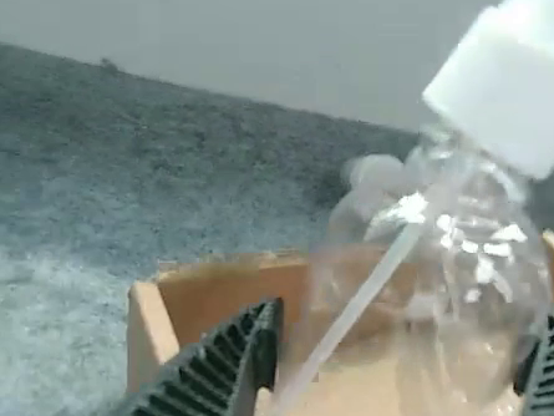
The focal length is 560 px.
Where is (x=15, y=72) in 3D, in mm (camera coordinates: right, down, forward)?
(-130, -68, 296)

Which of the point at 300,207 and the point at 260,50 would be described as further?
the point at 260,50

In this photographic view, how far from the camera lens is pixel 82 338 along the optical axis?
0.570 feet

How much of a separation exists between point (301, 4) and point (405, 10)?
2.32 inches

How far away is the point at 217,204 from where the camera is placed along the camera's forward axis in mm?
245

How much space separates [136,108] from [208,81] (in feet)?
0.184

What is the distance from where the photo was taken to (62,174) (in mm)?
237

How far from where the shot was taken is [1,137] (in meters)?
0.248

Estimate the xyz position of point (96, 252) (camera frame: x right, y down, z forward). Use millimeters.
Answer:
(-63, 16, 205)

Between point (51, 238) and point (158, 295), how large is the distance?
0.084 metres

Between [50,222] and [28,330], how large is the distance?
2.01 inches

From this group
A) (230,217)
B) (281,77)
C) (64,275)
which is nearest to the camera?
(64,275)

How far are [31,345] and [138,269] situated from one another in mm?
44

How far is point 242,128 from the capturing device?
1.005 feet

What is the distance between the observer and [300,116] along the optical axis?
336mm

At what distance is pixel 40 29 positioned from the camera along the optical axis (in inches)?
12.51

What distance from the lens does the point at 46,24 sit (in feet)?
1.038

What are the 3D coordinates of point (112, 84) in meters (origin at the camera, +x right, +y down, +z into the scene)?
(-0.088, -0.067, 0.312)

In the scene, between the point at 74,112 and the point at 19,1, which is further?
the point at 19,1

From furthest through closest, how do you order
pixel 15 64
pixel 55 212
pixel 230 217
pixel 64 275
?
pixel 15 64 > pixel 230 217 > pixel 55 212 > pixel 64 275

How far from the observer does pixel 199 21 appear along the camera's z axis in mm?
316

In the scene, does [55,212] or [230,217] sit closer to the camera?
[55,212]

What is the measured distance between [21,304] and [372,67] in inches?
9.16
